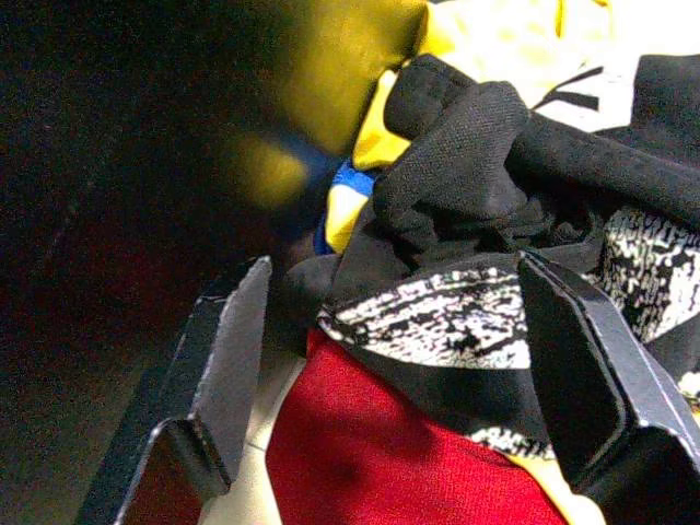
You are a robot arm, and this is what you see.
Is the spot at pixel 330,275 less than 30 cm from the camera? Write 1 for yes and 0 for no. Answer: 1
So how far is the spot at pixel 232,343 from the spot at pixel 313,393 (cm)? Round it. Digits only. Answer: 14
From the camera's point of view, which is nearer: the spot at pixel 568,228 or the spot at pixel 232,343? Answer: spot at pixel 232,343
